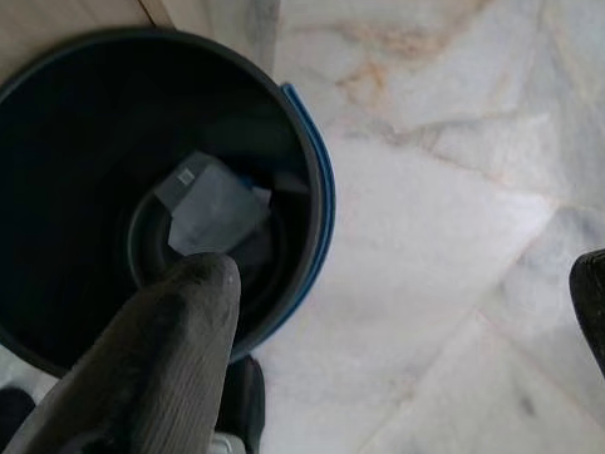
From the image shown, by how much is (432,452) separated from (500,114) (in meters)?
0.452

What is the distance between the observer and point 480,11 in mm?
701

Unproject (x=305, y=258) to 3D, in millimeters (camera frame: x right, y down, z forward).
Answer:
(2, 23, 369)

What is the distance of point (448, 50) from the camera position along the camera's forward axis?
2.275ft

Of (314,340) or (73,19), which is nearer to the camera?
(73,19)

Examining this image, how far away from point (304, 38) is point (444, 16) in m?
0.199

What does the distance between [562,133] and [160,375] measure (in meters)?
0.729

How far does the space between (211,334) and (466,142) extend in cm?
65.2

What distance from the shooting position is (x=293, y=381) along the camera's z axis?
62.9 centimetres

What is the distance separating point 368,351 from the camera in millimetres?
633

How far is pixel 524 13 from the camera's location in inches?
27.51

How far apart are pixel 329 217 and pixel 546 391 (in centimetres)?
42.0

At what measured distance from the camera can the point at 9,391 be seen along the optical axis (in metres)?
0.641

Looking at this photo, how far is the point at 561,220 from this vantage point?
2.151 ft

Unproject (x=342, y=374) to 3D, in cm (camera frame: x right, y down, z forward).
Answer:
(4.9, 18.5, 62.9)

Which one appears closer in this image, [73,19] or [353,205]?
[73,19]

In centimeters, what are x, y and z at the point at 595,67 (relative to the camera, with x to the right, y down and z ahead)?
(40.8, -22.4, 68.4)

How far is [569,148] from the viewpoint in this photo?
0.669 metres

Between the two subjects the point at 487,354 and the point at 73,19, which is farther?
the point at 487,354

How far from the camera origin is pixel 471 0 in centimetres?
70.3

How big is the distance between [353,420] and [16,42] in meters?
0.522
